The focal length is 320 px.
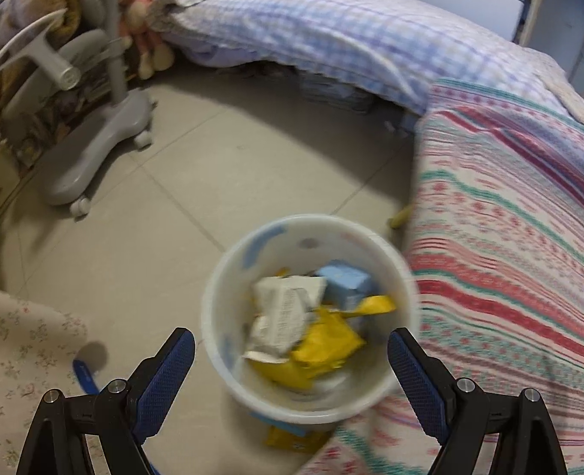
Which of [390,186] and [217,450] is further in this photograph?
[390,186]

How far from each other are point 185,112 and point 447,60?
0.874 metres

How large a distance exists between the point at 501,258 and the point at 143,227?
2.360 feet

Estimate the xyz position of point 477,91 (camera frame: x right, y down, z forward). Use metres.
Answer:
(0.338, -0.281, 0.344)

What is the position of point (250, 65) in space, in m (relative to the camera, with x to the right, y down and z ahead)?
(-0.180, -0.757, 0.976)

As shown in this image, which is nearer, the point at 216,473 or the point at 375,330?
the point at 375,330

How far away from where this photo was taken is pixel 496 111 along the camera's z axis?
30.0cm

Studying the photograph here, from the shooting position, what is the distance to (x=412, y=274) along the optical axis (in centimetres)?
23.2

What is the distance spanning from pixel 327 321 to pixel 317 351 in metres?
0.031

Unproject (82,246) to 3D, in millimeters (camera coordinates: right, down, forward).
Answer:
(-599, 11, 581)

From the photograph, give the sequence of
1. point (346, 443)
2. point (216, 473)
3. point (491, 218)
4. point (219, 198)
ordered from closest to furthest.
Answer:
point (346, 443)
point (491, 218)
point (216, 473)
point (219, 198)

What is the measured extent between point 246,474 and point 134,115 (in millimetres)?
1070

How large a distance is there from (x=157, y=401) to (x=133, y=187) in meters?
0.783

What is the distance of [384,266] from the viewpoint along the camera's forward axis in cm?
23.2

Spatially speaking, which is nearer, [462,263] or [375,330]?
[462,263]

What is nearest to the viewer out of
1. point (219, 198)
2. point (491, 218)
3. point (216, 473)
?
point (491, 218)

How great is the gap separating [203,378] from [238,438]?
135 millimetres

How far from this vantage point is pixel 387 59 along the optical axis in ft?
1.422

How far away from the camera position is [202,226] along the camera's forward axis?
1.991 ft

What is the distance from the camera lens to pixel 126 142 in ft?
2.638

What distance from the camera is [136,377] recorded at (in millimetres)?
63

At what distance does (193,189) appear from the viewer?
668mm

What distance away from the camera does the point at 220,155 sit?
2.396ft
